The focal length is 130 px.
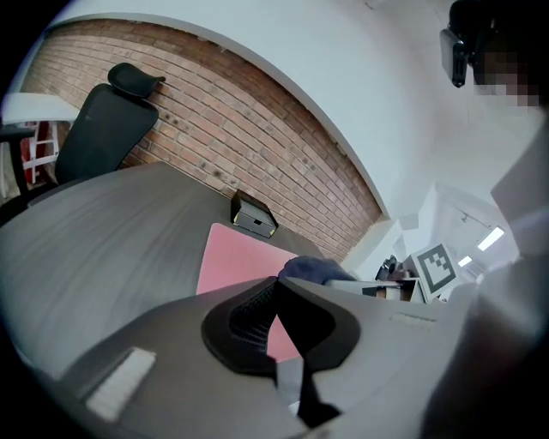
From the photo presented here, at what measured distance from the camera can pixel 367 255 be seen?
1185 millimetres

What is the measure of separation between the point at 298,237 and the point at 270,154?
1.910 feet

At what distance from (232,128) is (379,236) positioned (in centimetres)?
160.9

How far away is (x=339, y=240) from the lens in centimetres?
118.9

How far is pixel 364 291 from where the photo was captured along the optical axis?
0.134 metres

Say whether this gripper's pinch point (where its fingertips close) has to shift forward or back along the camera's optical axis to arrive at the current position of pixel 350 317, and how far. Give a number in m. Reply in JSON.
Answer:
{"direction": "back", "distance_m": 0.063}

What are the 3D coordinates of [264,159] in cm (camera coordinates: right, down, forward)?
(-6.5, -31.3, 69.5)

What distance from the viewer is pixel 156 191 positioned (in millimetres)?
332

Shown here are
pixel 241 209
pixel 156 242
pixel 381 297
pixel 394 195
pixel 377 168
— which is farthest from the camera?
pixel 394 195

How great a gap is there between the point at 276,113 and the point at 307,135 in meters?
0.223

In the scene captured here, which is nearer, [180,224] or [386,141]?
[180,224]

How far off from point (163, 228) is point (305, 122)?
2.744 ft

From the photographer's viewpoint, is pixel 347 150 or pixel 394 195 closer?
pixel 347 150

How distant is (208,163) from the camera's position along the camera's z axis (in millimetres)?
617

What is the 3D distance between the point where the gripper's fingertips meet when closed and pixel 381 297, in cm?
13.8

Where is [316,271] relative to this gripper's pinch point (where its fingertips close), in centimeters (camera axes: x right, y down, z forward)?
(5.5, 3.5, 7.9)

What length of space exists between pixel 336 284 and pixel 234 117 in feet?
2.559

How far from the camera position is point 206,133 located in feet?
1.801

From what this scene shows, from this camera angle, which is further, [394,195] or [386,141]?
[394,195]

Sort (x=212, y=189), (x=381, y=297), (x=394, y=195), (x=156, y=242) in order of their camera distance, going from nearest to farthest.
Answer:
1. (x=381, y=297)
2. (x=156, y=242)
3. (x=212, y=189)
4. (x=394, y=195)

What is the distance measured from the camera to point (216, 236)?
372 millimetres

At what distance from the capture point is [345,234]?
1.179m

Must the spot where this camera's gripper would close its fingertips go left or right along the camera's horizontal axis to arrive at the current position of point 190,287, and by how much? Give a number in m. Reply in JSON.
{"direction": "left", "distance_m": 0.165}

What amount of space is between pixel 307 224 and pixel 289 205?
9.20 inches

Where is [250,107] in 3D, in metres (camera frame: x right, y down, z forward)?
(-0.131, -0.562, 0.553)

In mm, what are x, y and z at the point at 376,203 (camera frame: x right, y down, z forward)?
(1033, -121, 1143)

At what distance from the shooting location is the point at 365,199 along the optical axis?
41.87 inches
